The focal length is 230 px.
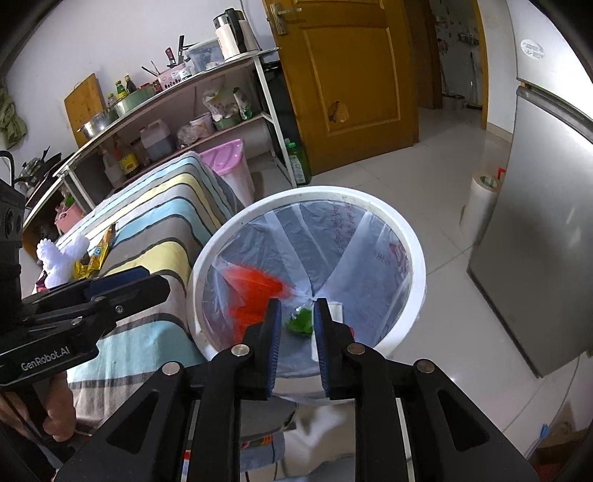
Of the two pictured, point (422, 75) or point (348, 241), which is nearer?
point (348, 241)

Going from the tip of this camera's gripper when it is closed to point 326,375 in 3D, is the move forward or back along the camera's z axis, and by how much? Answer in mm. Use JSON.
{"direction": "back", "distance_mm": 57}

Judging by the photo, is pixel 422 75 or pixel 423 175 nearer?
pixel 423 175

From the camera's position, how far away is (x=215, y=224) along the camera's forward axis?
388 mm

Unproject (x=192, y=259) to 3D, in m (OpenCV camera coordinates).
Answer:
(-0.119, 0.012, 0.247)

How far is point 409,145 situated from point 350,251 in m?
1.363

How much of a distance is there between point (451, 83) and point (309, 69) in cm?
235.2

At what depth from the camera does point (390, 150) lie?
1.250 metres

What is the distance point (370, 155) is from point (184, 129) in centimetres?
107.0

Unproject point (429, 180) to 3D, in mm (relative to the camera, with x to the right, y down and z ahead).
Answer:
(701, -358, 999)

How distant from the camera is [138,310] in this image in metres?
0.107

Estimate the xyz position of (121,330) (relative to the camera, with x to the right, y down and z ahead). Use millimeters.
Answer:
(-156, 72, 151)

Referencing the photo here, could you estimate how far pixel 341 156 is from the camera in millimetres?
1188

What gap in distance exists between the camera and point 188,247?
24.4 centimetres

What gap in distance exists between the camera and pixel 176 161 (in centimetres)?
44.3

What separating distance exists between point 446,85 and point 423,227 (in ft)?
8.055

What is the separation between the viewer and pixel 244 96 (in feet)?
3.363

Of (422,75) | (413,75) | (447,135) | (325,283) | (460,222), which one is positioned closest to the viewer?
(325,283)

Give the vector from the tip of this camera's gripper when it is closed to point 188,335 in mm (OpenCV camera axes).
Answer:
(-90, 35, 36)

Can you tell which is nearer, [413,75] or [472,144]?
[413,75]

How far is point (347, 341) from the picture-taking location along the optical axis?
0.086 meters

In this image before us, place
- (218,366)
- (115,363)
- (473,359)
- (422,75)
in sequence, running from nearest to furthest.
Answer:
(218,366) → (115,363) → (473,359) → (422,75)

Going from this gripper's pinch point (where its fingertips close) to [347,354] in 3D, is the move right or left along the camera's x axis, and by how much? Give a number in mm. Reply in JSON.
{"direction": "right", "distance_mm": 18}

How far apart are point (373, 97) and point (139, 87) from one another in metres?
1.300

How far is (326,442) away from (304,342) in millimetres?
370

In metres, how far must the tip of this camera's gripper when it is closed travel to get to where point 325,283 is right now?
0.253

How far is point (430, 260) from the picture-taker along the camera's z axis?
69.6 centimetres
